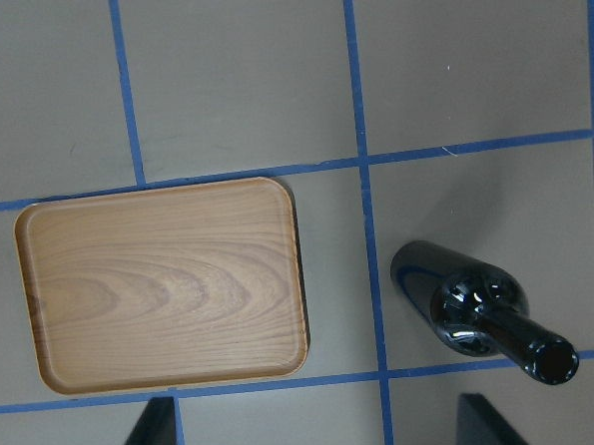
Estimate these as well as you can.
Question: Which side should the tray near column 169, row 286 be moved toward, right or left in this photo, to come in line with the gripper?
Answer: right

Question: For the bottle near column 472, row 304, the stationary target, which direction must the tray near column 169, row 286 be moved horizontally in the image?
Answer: right

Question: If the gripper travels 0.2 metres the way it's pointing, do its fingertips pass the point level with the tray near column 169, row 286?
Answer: Nope.

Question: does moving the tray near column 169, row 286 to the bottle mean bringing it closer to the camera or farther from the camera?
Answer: closer

